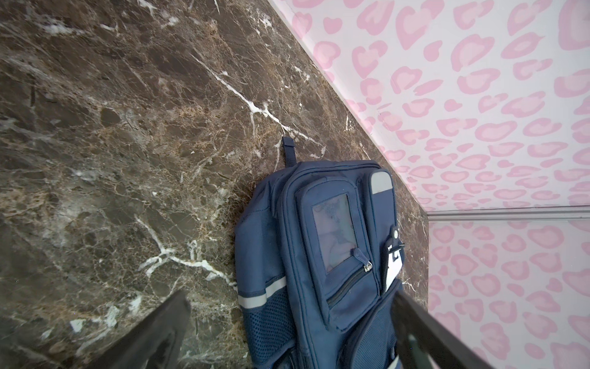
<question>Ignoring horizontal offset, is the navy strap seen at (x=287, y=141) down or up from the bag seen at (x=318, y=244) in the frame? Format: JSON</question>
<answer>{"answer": "up"}</answer>
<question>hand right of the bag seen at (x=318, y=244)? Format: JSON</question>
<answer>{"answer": false}</answer>
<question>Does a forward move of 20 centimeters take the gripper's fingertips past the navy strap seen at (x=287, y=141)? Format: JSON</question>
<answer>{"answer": false}</answer>
